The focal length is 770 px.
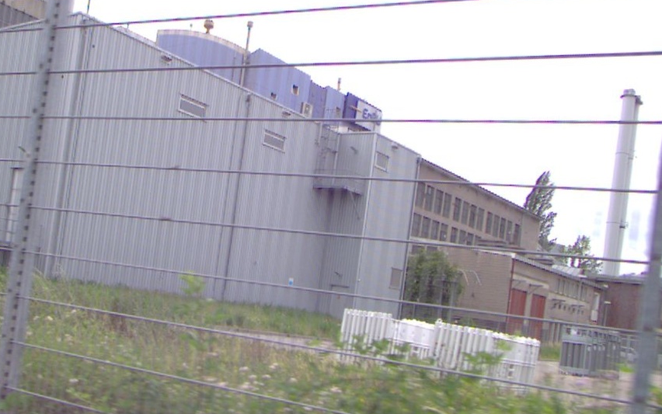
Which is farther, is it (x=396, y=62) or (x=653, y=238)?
(x=396, y=62)

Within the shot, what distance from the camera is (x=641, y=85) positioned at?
2.47 metres

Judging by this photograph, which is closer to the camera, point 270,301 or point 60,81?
point 60,81

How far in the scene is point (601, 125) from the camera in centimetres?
248

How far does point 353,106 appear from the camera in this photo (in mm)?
2766

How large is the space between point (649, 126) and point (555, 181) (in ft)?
0.95

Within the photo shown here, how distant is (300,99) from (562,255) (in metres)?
1.07

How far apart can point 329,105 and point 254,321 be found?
24933 mm

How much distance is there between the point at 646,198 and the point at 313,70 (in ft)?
3.94

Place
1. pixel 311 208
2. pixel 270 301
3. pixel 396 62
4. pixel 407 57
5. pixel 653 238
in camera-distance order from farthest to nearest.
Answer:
pixel 311 208 > pixel 270 301 > pixel 396 62 > pixel 407 57 > pixel 653 238

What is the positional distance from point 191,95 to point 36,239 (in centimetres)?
101

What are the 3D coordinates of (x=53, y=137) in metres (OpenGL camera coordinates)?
(-1.25, 0.31, -3.33)

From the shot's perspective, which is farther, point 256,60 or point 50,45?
point 50,45

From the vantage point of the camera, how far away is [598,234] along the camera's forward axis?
96.6 inches

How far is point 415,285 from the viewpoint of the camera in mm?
78012

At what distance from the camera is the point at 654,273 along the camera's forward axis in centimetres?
234

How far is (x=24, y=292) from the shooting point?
10.8ft

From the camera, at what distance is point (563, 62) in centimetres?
252

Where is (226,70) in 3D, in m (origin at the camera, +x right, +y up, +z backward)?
(-0.42, 0.51, -3.03)

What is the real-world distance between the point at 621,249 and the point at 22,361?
8.11ft

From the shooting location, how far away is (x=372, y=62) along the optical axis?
9.28ft

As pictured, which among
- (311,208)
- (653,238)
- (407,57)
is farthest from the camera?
(311,208)

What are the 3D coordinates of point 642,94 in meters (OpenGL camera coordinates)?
(0.89, 0.31, -2.45)
